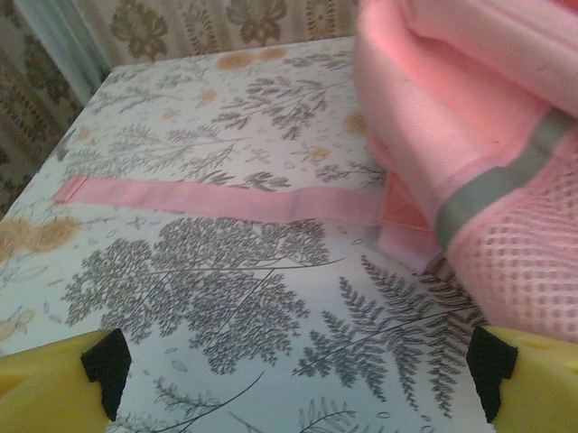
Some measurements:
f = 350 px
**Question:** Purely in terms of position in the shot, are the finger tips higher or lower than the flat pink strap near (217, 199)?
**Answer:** The finger tips are lower in the shot.

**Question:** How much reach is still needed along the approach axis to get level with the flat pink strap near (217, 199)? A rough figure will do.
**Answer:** The flat pink strap near (217, 199): 150 millimetres.

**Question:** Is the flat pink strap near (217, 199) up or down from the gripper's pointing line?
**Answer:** Move down.

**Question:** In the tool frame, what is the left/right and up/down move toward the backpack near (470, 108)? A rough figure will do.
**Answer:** It's 62 millimetres to the right and 52 millimetres up in the gripper's frame.

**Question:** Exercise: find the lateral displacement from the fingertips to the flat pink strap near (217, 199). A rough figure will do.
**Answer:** Just about 53 millimetres to the left.

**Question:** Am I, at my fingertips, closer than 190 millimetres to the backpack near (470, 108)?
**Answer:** yes

